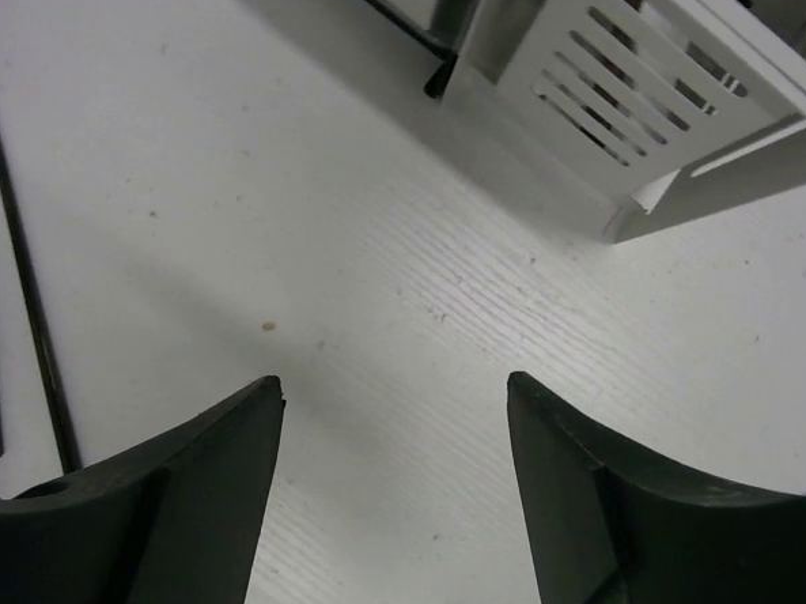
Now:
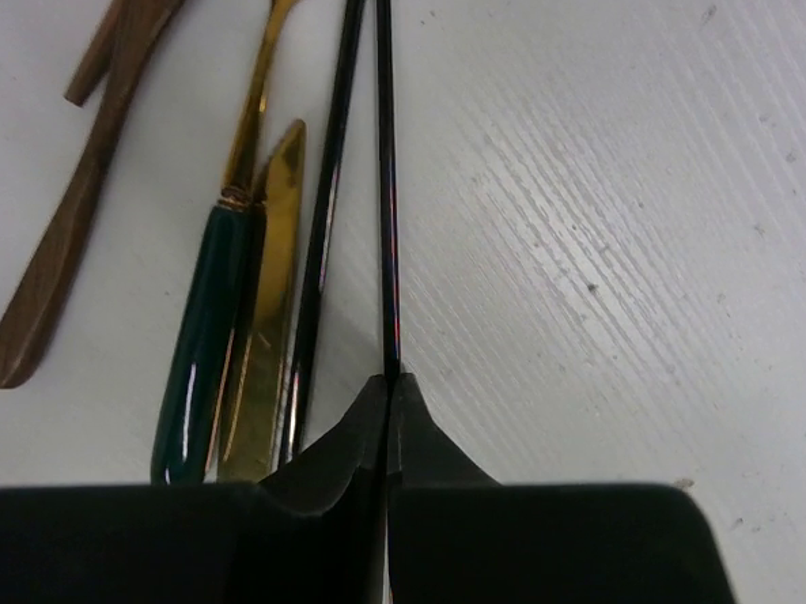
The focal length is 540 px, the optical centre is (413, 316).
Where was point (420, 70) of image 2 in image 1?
[3, 118]
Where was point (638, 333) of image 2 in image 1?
[193, 233]
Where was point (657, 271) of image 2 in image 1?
[189, 192]
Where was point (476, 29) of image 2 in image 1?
[30, 89]
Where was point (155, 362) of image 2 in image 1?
out of view
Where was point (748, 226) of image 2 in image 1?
[236, 152]
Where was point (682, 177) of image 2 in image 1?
[183, 135]
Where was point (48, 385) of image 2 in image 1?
out of view
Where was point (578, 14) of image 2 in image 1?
[87, 68]
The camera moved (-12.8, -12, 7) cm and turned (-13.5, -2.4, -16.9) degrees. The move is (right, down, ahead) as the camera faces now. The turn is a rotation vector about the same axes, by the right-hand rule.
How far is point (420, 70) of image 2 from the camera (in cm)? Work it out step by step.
Match in image 1: (3, 118)
Lens distortion: small
With the camera's turn undone = (3, 118) rotated by (13.5, 2.4, 16.9) degrees = (81, -161)
Shift in x = 81 − 420 = -339 px
Pixels from centre = 81 − 413 = -332 px
Depth = (focal length × move right − pixels from centre × move ahead) ÷ shift = (540 × (-12.8) − (-332) × 7) ÷ (-339) = (-6912 − (-2324)) ÷ (-339) = -4588 ÷ (-339) = 13.5 cm
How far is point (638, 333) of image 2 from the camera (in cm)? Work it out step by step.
Match in image 1: (193, 233)
Lens distortion: small
With the camera's turn undone = (193, 233) rotated by (13.5, 2.4, 16.9) degrees = (257, 36)
Shift in x = 257 − 638 = -381 px
Pixels from centre = 257 − 413 = -156 px
Depth = (focal length × move right − pixels from centre × move ahead) ÷ shift = (540 × (-12.8) − (-156) × 7) ÷ (-381) = (-6912 − (-1092)) ÷ (-381) = -5820 ÷ (-381) = 15.3 cm
